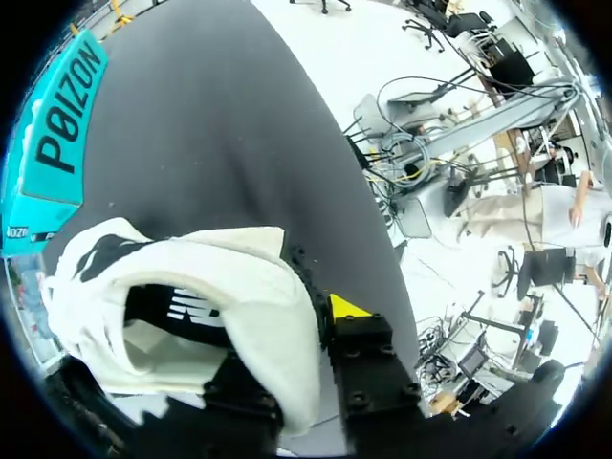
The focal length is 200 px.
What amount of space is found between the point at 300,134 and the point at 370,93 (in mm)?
796

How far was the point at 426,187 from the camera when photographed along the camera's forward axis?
2.764ft

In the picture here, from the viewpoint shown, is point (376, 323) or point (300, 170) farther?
point (300, 170)

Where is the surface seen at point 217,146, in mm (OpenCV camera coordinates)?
(-118, -100, 224)

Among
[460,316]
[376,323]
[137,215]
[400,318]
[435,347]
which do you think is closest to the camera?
[376,323]

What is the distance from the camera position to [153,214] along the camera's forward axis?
7.95 inches

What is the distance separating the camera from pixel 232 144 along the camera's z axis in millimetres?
229

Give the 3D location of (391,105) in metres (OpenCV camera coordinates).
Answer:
(0.390, -0.573, 0.789)

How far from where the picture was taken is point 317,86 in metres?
1.07

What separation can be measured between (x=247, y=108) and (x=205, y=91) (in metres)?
0.08

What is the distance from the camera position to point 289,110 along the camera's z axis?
0.813 feet

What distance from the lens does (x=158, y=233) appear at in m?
0.20

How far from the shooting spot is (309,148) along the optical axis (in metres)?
0.25

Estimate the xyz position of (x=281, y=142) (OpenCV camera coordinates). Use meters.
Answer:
(-0.037, -0.106, 0.244)

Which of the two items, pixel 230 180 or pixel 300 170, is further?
pixel 300 170

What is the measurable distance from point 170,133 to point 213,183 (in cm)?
10.7

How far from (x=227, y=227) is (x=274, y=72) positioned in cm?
24.5

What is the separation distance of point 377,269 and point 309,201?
0.445ft

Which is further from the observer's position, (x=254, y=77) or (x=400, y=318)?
(x=400, y=318)

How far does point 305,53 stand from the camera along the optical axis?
106.1 centimetres

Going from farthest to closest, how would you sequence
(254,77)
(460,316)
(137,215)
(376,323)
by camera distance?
(460,316) > (254,77) > (137,215) > (376,323)

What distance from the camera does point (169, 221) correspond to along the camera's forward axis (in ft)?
0.68

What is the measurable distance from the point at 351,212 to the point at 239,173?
0.15m
